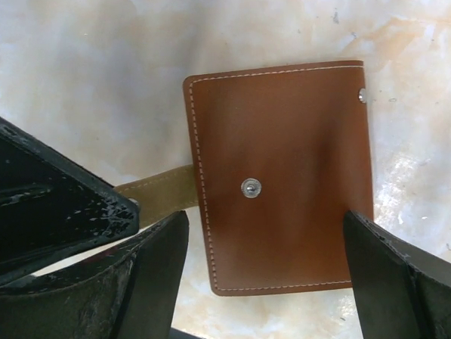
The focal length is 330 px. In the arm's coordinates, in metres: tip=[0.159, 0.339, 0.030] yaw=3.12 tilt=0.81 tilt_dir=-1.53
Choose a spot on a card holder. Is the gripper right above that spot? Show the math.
Card holder: pixel (287, 141)
Going straight down, the gripper lands at: (266, 217)
Error right in the image ~ 0.010 m
Error up in the image ~ 0.034 m
Image right, in the arm's axes = (cos(yaw), sin(yaw)) = (cos(3.12), sin(3.12)) = (-1.000, 0.022)
Image up, in the arm's axes = (-sin(yaw), cos(yaw)) = (-0.022, -1.000)
Move = error right * image right + error up * image up = 0.010 * (-1.000, 0.022) + 0.034 * (-0.022, -1.000) = (-0.011, -0.034) m
Goal = tip + move = (0.159, 0.339) + (-0.011, -0.034) = (0.148, 0.305) m
Length of the move = sqrt((-0.011)**2 + (-0.034)**2) = 0.036 m
Lined up (within 0.02 m)? 0.036 >= 0.02, so no
